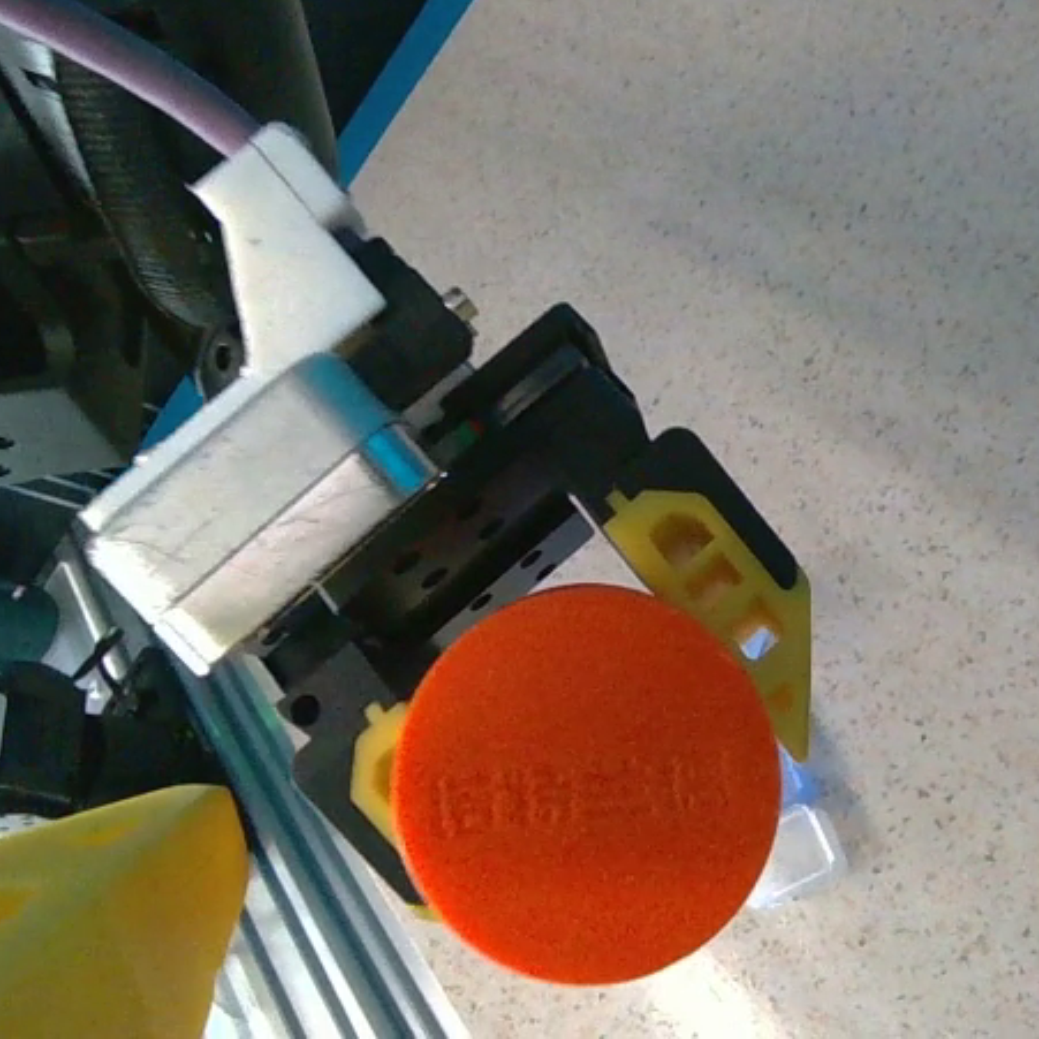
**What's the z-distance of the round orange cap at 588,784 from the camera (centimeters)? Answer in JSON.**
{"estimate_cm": 11.3}

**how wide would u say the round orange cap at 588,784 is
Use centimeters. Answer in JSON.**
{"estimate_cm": 4.9}

